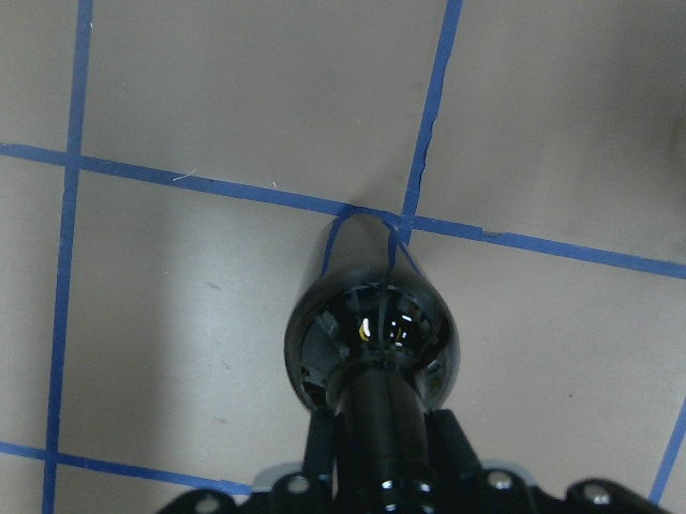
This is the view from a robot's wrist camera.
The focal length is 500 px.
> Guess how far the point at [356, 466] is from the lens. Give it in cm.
around 12.4cm
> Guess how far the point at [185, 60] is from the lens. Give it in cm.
around 33.8cm
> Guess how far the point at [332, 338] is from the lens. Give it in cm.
around 18.6cm
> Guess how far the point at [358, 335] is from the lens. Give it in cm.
around 18.2cm
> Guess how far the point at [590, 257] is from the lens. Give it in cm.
around 36.1cm
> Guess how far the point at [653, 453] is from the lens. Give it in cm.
around 39.2cm
